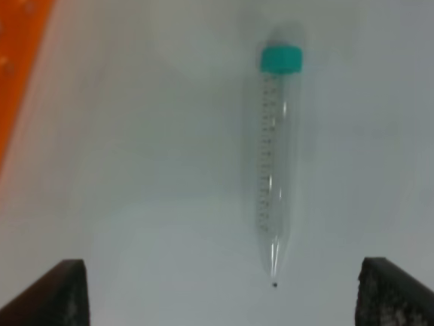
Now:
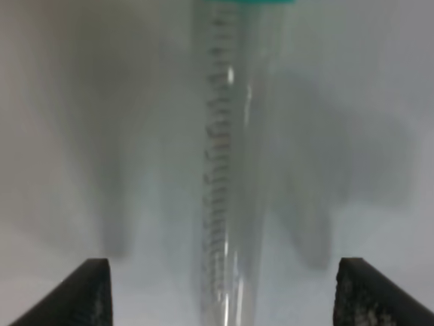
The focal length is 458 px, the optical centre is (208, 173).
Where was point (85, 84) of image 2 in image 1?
[174, 103]
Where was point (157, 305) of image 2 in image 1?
[199, 224]
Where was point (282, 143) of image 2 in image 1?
[268, 135]
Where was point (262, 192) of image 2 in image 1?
[258, 161]
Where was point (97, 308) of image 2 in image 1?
on the gripper
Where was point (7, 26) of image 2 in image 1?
[143, 76]
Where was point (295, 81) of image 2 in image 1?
[275, 104]
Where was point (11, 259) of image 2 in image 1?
[127, 191]
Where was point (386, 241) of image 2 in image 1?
[327, 193]
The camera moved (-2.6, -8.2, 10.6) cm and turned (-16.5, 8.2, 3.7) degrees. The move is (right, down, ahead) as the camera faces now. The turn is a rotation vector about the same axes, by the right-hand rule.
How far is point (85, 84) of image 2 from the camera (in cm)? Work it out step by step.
Match in image 1: (174, 103)
Lens distortion: small
With the camera's turn undone = (174, 103) rotated by (16.5, -8.2, -3.7) degrees = (90, -41)
Disparity in y = -41 - 84 = -125 px
Pixels from centre = -41 - 173 = -214 px
Depth = (focal length × move down - pixels from centre × move ahead) / disparity = (458 × (-8.2) - (-214) × 10.6) / (-125) = (-3755.6 - (-2268.4)) / (-125) = -1487.2 / (-125) = 11.9 cm
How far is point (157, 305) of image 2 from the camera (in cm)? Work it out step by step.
Match in image 1: (199, 224)
Lens distortion: small
With the camera's turn undone = (199, 224) rotated by (16.5, -8.2, -3.7) degrees = (131, 93)
Disparity in y = 93 - 305 = -212 px
Pixels from centre = 93 - 173 = -80 px
Depth = (focal length × move down - pixels from centre × move ahead) / disparity = (458 × (-8.2) - (-80) × 10.6) / (-212) = (-3755.6 - (-848)) / (-212) = -2907.6 / (-212) = 13.7 cm
